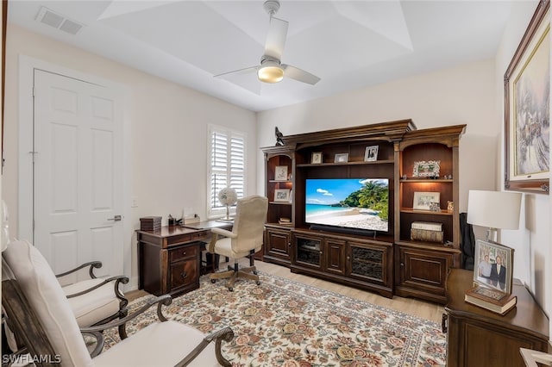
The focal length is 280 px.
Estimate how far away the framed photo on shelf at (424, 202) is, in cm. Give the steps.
Edges: (412, 201), (439, 201)
Actual size ~ 32.9 cm
Size in the image = 439 - 412 = 27 px
Depth = focal length * actual size / size in the image = 280 * 32.9 / 27 = 341.2 cm
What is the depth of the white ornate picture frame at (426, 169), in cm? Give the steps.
Edges: (412, 169), (439, 170)
Actual size ~ 33.0 cm
Size in the image = sqrt((439 - 412)**2 + (170 - 169)**2) = 27 px
Depth = focal length * actual size / size in the image = 280 * 33.0 / 27 = 342.2 cm
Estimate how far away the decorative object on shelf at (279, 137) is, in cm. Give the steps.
Edges: (277, 126), (278, 145)
Actual size ~ 31.6 cm
Size in the image = sqrt((278 - 277)**2 + (145 - 126)**2) = 19 px
Depth = focal length * actual size / size in the image = 280 * 31.6 / 19 = 465.7 cm
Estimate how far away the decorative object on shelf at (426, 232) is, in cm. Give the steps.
Edges: (410, 230), (443, 233)
Actual size ~ 38.6 cm
Size in the image = sqrt((443 - 410)**2 + (233 - 230)**2) = 33 px
Depth = focal length * actual size / size in the image = 280 * 38.6 / 33 = 327.5 cm
